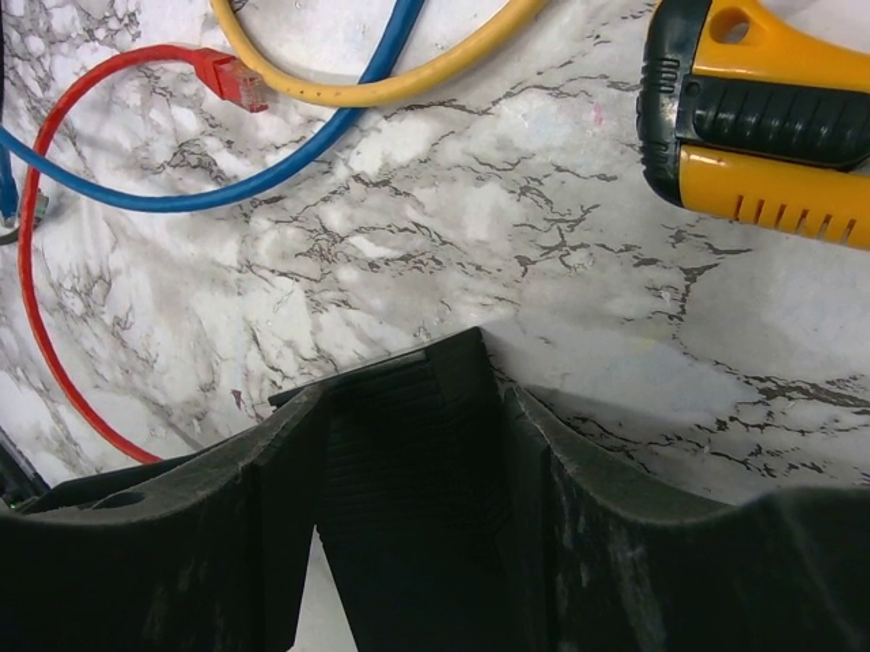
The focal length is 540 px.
<question>If the red plug and the yellow-and-black tool handle swapped places, which way would the yellow-and-black tool handle have to move across the image, left or right?</question>
<answer>left</answer>
<question>If a hook dragged the red plug horizontally until it reached the nearer side edge of the picture, would it move right or left?</question>
<answer>left</answer>
<question>Towing the red plug and the yellow-and-black tool handle away from the lens together, is the red plug the trailing one?</question>
<answer>no</answer>
<question>Pushing the yellow-and-black tool handle rightward: does that bring it nearer the image centre?</question>
<answer>no</answer>
